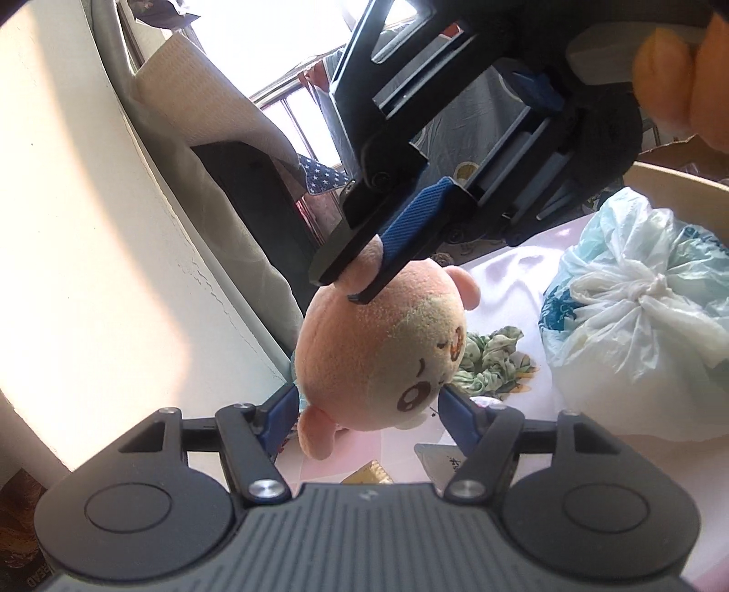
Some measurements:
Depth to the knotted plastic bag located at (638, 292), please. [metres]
Approximately 0.182 metres
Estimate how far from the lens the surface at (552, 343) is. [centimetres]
Approximately 25.8 centimetres
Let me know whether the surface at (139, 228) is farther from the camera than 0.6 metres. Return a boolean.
False
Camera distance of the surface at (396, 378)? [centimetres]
Approximately 13.5 centimetres
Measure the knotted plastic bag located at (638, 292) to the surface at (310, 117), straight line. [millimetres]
Approximately 1509 millimetres
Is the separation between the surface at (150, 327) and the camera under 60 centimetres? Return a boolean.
True
